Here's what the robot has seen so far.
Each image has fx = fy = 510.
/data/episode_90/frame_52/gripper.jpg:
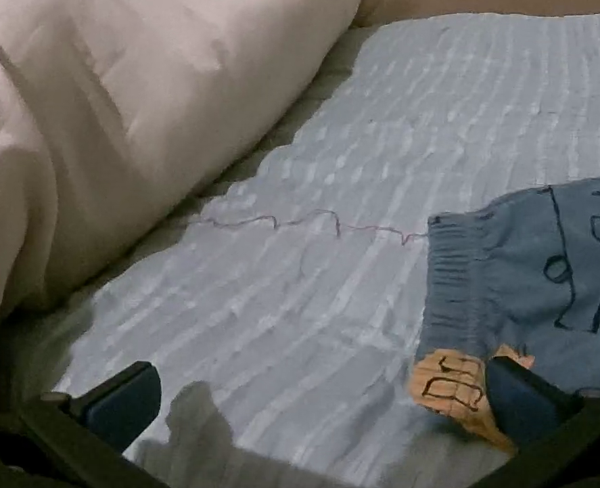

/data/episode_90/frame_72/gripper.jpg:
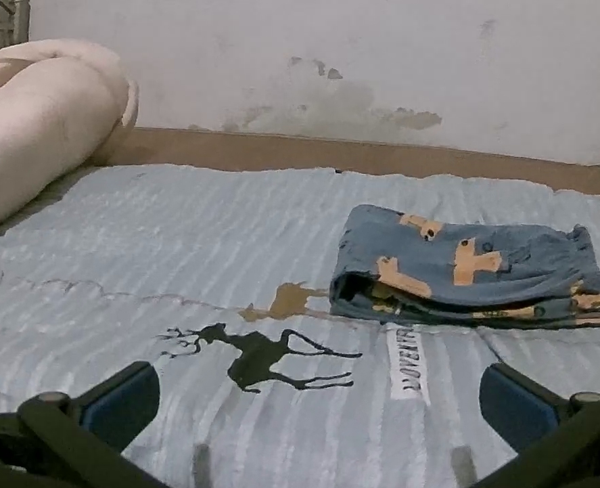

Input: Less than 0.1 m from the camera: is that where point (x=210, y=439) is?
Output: No
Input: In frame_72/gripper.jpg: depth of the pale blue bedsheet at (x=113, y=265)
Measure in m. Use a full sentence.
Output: Looking through the camera, the pale blue bedsheet at (x=113, y=265) is about 0.413 m away.
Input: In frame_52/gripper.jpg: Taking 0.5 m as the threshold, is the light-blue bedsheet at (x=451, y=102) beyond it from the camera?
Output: No
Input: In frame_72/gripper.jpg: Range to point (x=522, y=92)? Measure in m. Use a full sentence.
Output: The z-distance from the camera to point (x=522, y=92) is 1.421 m.
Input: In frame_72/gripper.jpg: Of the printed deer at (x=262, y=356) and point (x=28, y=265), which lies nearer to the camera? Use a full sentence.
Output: From the camera's viewpoint, the closer of the printed deer at (x=262, y=356) and point (x=28, y=265) is the printed deer at (x=262, y=356).
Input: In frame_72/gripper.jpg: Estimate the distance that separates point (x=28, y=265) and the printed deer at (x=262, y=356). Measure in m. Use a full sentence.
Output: The distance separating point (x=28, y=265) and the printed deer at (x=262, y=356) is roughly 0.267 m.
